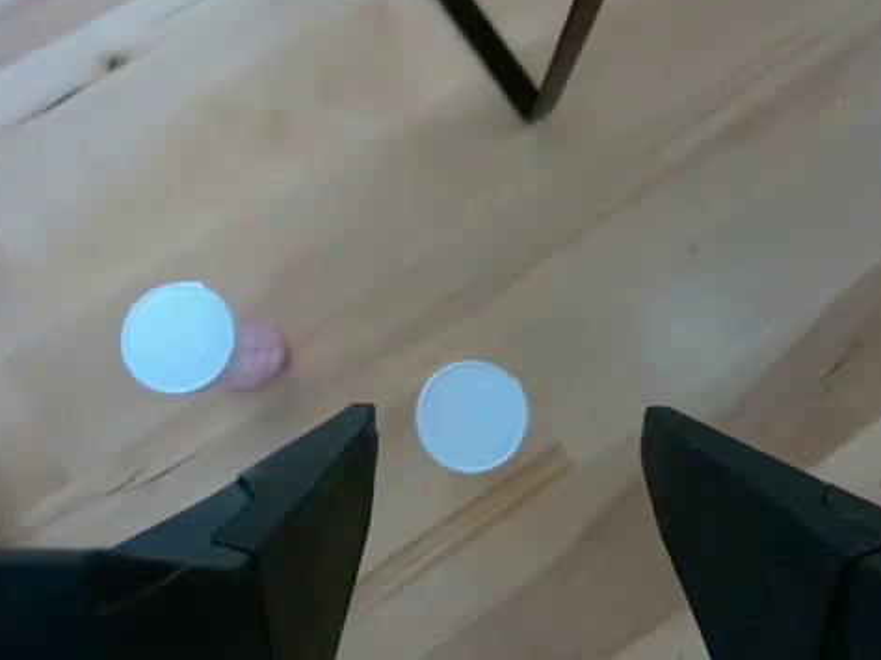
(1) Give the lateral move that would center the gripper on the pink bottle @ (186, 341).
Solution: Left by 7.6 cm
(2) In the approach direction, what's the distance between the fingertips and the pink bottle @ (186, 341)?
Solution: 3.5 cm
(3) What vertical offset, in the gripper frame, lies between the pink bottle @ (186, 341) and the gripper's approach axis?
Solution: Up by 0.5 cm
